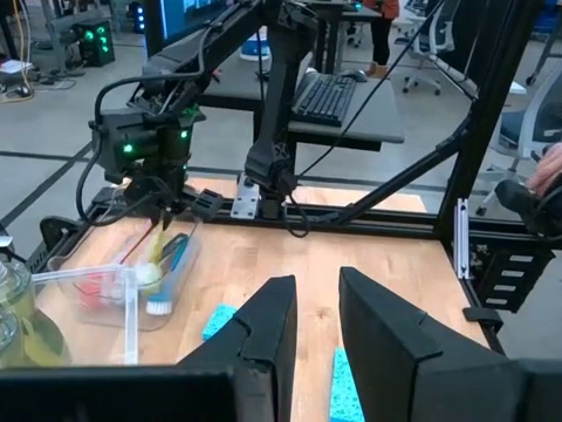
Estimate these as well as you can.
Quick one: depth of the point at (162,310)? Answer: 0.577m
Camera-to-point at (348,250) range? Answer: 0.743m
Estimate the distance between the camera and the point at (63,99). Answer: 3.532m
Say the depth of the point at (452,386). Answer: 0.048m
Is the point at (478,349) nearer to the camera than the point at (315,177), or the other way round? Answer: The point at (478,349)
